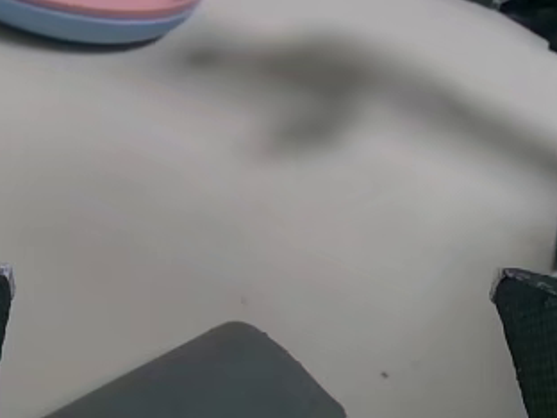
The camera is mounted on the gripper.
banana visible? nope
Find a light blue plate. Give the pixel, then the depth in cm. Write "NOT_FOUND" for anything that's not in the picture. [47, 20], 36.1 centimeters
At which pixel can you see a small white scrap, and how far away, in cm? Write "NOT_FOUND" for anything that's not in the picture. NOT_FOUND
